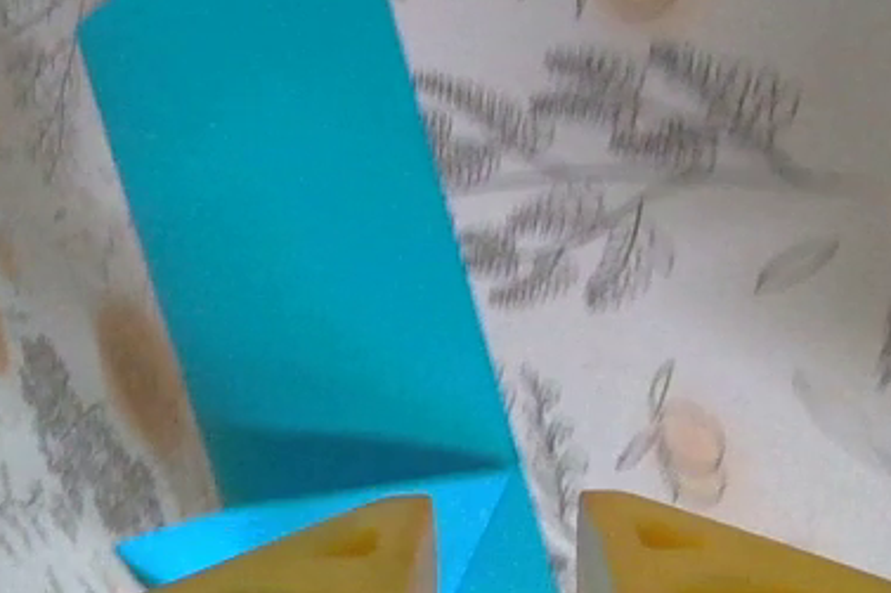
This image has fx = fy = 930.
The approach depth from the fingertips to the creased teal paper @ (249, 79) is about 9.1 centimetres.
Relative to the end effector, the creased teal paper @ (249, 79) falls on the left.
